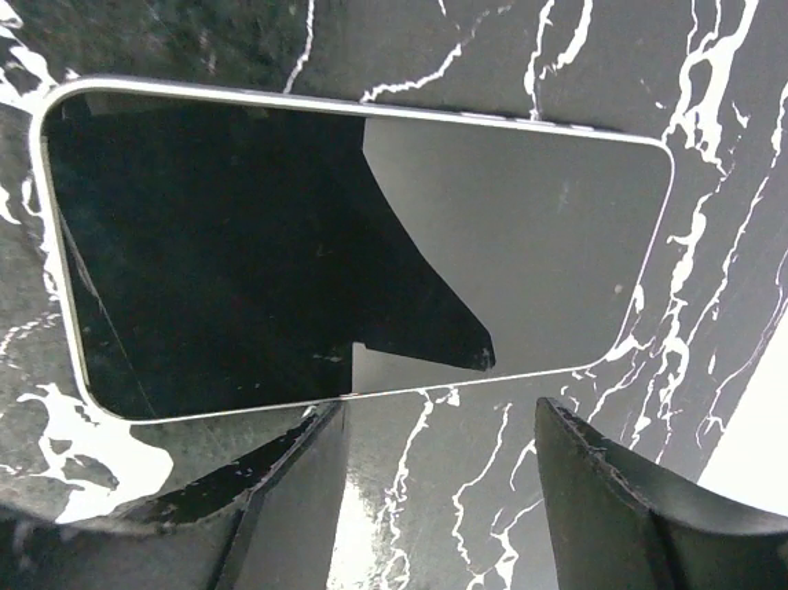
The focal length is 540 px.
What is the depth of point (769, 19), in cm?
15.1
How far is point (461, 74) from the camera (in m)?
0.120
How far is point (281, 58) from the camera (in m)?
0.103
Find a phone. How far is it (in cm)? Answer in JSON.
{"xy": [267, 250], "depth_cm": 11.7}
